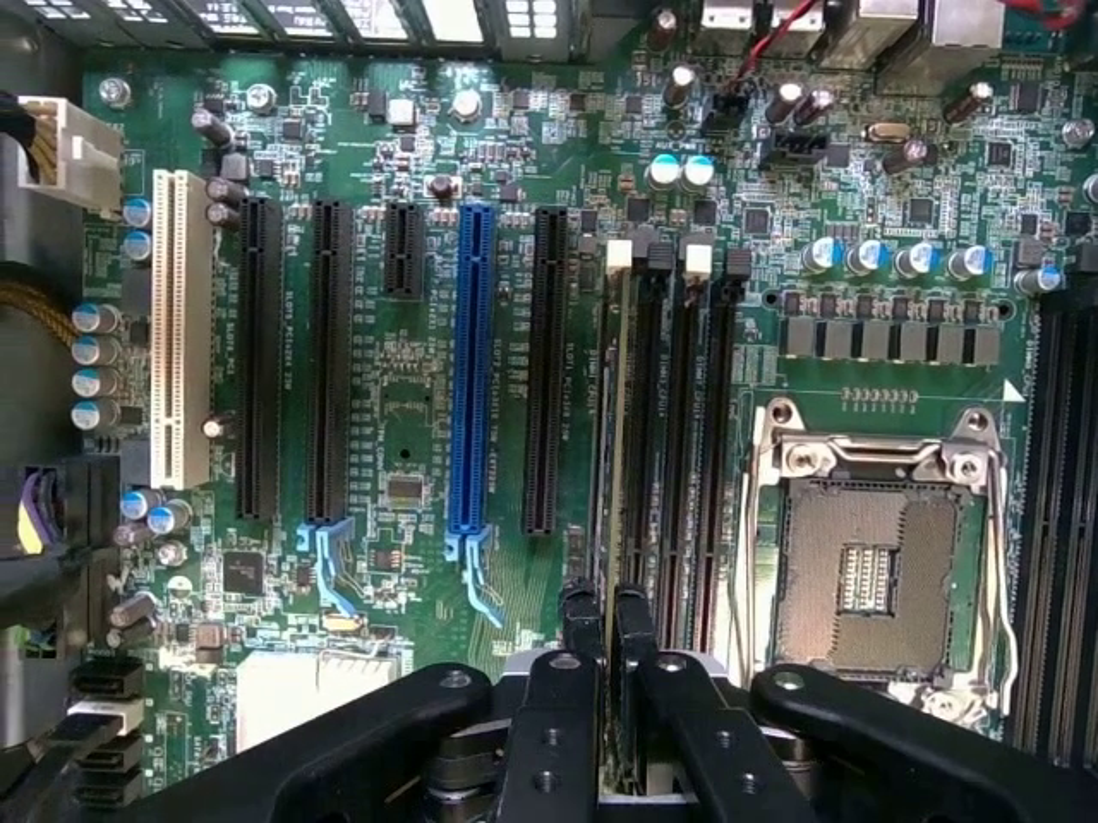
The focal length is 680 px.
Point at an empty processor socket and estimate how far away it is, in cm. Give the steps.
Location: (868, 576)
Endpoints: (736, 534), (1004, 556)
Size in pixels = √((1004 - 736)² + (556 - 534)²) = 269 px
Actual size ≈ 7.5 cm
Distance from the camera = focal length · actual size / size in pixels = 680 · 7.5 / 269 = 19.0 cm
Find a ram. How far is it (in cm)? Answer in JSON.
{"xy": [611, 446], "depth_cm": 19.1}
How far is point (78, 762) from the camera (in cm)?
19.4
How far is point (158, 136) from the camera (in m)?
0.189
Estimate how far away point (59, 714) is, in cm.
19.6
